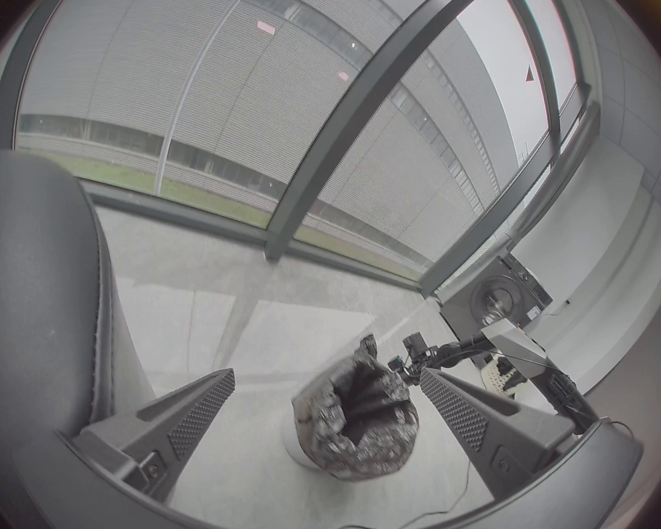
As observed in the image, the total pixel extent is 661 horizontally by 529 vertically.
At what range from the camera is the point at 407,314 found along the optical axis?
123.8cm

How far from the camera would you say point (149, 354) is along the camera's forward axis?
314 mm

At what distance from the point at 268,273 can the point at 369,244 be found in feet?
2.107

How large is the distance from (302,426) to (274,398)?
20.4 cm

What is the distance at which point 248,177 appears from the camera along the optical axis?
2.257 ft

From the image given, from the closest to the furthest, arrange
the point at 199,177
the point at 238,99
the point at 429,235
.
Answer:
the point at 238,99 < the point at 199,177 < the point at 429,235

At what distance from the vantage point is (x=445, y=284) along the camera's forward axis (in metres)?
1.785

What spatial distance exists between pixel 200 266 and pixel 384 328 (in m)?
0.868

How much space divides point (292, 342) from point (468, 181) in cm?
135.7

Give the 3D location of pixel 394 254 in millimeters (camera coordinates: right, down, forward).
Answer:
(437, -70, 1316)

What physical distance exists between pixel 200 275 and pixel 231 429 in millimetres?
445

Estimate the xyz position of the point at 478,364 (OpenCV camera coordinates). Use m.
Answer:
(1.291, 0.843, 1.340)

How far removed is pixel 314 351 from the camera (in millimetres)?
613

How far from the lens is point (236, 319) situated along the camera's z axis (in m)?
0.525

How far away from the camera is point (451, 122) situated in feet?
2.417

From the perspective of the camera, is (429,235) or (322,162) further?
(429,235)

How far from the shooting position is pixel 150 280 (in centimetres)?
42.6

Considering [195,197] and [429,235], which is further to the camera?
[429,235]

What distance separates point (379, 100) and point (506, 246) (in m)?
1.643

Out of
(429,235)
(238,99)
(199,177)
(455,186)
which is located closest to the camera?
(238,99)

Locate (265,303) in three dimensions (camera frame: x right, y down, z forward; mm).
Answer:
(-217, 130, 634)

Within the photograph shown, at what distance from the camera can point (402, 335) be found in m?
1.010

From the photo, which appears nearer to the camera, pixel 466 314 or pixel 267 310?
pixel 267 310
